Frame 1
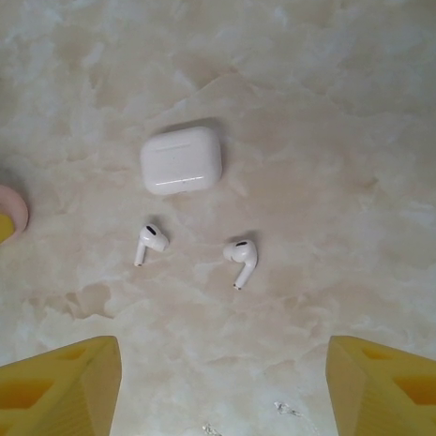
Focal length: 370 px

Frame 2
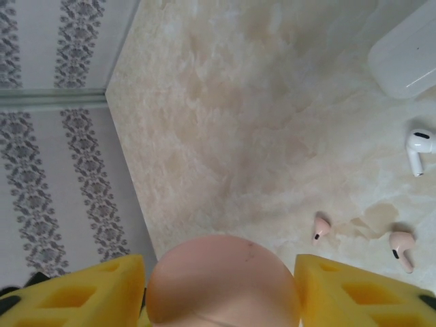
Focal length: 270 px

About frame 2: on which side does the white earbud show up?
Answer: Right.
